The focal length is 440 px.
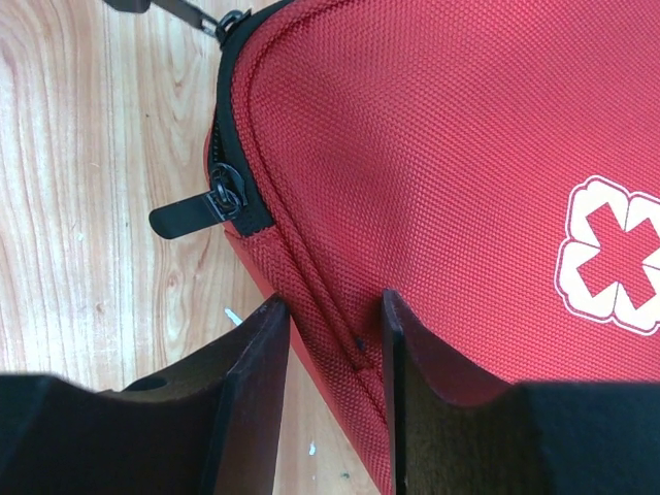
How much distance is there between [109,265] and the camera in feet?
0.646

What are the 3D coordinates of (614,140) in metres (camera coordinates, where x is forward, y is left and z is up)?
(0.154, -0.103, 0.039)

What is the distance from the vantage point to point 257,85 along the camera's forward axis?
12.2cm

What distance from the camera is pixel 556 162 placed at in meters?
0.149

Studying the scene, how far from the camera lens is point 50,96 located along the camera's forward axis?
186 millimetres

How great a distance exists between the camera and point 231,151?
12.1 centimetres

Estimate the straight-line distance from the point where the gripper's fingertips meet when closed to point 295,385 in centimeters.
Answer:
9.3

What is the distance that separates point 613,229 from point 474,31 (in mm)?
88

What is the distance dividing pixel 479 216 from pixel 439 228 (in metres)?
0.015

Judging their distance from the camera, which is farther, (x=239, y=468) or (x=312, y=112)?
(x=312, y=112)

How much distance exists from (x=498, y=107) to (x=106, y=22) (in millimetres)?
164

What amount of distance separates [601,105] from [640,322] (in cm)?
8.4

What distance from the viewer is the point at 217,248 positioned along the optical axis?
209mm

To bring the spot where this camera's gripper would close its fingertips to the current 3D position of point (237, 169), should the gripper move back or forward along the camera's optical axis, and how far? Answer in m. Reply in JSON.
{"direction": "back", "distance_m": 0.027}

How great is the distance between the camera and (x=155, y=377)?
0.081 metres

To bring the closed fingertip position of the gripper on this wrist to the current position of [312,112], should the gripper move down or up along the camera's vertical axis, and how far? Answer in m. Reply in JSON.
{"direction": "up", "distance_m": 0.057}

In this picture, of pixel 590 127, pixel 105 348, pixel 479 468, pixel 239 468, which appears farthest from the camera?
pixel 105 348

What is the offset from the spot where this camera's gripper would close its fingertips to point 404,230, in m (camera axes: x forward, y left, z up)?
(-0.012, -0.022, 0.024)

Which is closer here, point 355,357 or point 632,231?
point 355,357

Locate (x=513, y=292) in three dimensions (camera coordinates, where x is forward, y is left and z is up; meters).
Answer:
(0.149, -0.063, -0.015)

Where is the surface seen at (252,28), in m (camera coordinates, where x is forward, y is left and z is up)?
(0.121, 0.021, 0.060)

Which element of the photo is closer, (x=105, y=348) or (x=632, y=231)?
(x=632, y=231)

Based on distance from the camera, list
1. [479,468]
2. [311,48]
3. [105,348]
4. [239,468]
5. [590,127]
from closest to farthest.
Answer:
[479,468] < [239,468] < [311,48] < [590,127] < [105,348]

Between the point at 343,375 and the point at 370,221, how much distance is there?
0.158 ft

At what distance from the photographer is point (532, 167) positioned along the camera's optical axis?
14.7 cm

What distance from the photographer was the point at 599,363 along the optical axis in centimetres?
16.0
